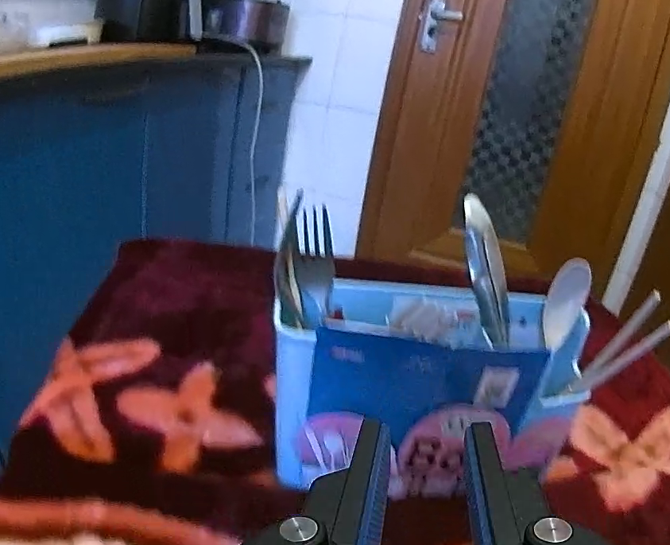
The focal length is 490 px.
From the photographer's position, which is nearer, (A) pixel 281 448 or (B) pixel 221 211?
(A) pixel 281 448

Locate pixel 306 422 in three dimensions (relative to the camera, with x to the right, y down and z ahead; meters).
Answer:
(-0.017, 0.079, 0.254)

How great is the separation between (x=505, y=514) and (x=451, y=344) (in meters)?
0.15

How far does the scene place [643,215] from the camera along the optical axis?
1342 millimetres

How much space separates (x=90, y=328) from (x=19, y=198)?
359mm

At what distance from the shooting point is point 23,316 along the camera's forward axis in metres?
0.65

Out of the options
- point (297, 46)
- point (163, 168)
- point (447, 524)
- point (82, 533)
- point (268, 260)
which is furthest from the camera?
point (297, 46)

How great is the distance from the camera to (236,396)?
1.129ft

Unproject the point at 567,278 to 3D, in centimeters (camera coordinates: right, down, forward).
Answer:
(14.6, 0.3, 28.7)

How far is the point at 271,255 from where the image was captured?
558mm

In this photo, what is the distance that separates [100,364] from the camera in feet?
1.14

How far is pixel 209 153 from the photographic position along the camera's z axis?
113.1cm

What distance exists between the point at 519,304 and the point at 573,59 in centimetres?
129.7

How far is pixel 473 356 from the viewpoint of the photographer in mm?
232

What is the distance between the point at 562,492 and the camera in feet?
0.92

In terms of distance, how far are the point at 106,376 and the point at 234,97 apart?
964 millimetres

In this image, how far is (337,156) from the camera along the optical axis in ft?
5.23

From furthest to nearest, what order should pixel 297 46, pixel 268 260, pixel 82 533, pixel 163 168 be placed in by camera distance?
pixel 297 46 > pixel 163 168 > pixel 268 260 > pixel 82 533

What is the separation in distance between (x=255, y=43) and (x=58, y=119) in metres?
0.81

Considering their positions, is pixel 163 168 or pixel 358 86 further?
pixel 358 86

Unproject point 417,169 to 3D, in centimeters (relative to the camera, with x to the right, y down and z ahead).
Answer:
(25.3, -32.4, 150.9)

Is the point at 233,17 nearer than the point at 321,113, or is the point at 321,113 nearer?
the point at 233,17

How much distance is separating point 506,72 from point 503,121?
0.512ft
